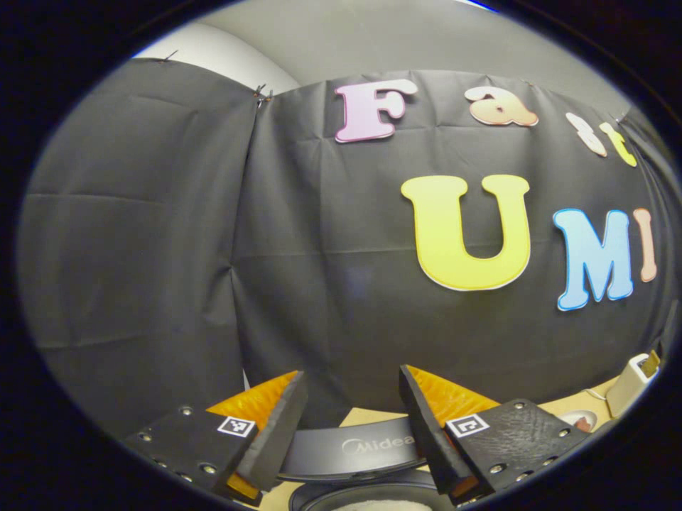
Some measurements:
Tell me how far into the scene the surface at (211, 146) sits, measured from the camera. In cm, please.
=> about 63.7 cm
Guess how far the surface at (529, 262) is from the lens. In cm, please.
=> about 42.4 cm
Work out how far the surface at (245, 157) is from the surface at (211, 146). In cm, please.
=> about 16.4 cm
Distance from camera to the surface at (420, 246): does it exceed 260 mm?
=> yes
